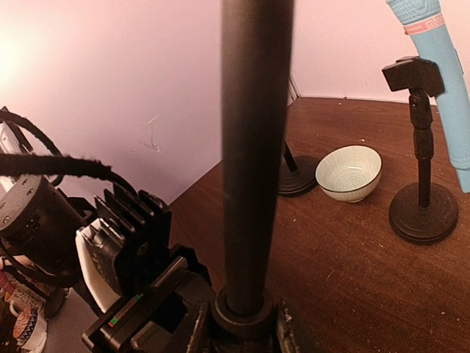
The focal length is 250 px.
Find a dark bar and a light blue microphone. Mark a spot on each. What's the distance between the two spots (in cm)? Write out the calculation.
Dark bar: pixel (257, 27), depth ≈ 3.2 cm
Light blue microphone: pixel (421, 18), depth ≈ 12.6 cm
Difference in the image plane ≈ 16.5 cm
Depth difference = 12.6 − 3.2 = 9.4 cm
Distance = √(difference in the image plane² + depth difference²) = √(16.5² + 9.4²) = 19.0 cm
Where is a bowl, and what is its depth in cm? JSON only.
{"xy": [348, 174], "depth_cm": 40.6}
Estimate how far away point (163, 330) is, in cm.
11.3
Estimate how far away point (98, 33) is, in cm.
52.3
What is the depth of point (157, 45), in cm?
61.6
